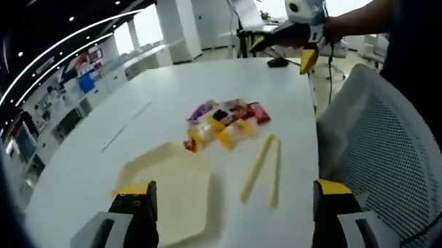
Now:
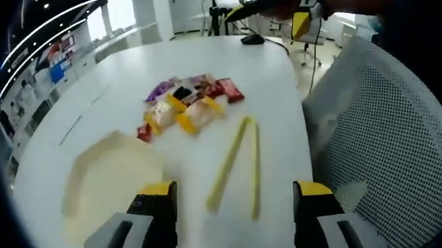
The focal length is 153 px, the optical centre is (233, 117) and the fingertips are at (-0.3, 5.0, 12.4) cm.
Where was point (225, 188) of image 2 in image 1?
[253, 187]
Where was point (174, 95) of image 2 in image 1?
[213, 116]
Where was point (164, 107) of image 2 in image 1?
[206, 126]
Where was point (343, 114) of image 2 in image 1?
[350, 132]
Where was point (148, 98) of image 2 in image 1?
[191, 117]
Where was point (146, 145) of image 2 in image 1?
[194, 156]
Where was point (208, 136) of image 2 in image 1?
[243, 150]
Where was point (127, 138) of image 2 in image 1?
[178, 149]
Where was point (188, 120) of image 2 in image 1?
[226, 137]
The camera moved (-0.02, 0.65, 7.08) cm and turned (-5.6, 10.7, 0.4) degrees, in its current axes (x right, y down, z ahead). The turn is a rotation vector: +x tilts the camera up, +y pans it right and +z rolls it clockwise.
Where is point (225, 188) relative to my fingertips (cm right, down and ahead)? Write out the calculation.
In image 1: (253, 187)
Lens distortion: too large to triangulate
Estimated depth ≈ 16.2 cm
Right of the camera ≈ -0.9 cm
Down from the camera ≈ 8.2 cm
Offset = (right, down, depth) - fingertips = (-0.9, 8.2, 16.2) - (-0.3, 5.0, 12.4) = (-0.6, 3.2, 3.8) cm
If I closed now, would that point be between the fingertips? no
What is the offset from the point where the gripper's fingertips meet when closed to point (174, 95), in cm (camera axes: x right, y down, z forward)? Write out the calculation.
In image 1: (213, 116)
Lens distortion: small
With the camera's turn undone = (213, 116) rotated by (5.6, -10.7, -0.4) degrees = (183, 101)
Disparity in x = 183 - 174 = 9 px, too small to triangulate
Estimated depth ≈ 27.1 cm
Right of the camera ≈ -11.2 cm
Down from the camera ≈ -4.1 cm
Offset = (right, down, depth) - fingertips = (-11.2, -4.1, 27.1) - (-0.3, 5.0, 12.4) = (-10.9, -9.1, 14.7) cm
If I closed now, would that point be between the fingertips? no
